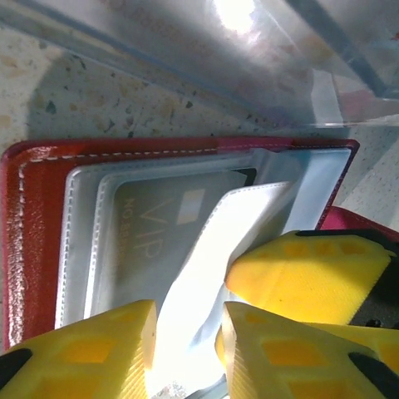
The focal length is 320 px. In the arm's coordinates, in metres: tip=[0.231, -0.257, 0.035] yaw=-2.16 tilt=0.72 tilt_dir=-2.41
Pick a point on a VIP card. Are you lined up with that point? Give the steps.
VIP card: pixel (169, 220)
Spot straight below the gripper: (154, 282)
Error right in the image ≈ 0.006 m
Error up in the image ≈ 0.023 m
Image right, in the arm's axes = (cos(yaw), sin(yaw)) = (cos(-2.16), sin(-2.16)) = (-0.556, -0.831)
Image up, in the arm's axes = (-sin(yaw), cos(yaw)) = (0.831, -0.556)
Move = error right × image right + error up × image up = 0.006 × (-0.556, -0.831) + 0.023 × (0.831, -0.556) = (0.016, -0.018) m
New position = tip + move = (0.231, -0.257) + (0.016, -0.018) = (0.247, -0.275) m
Length of the move = √(0.016² + (-0.018)²) = 0.024 m
Lined up (within 0.02 m)? 0.024 ≥ 0.02, so no
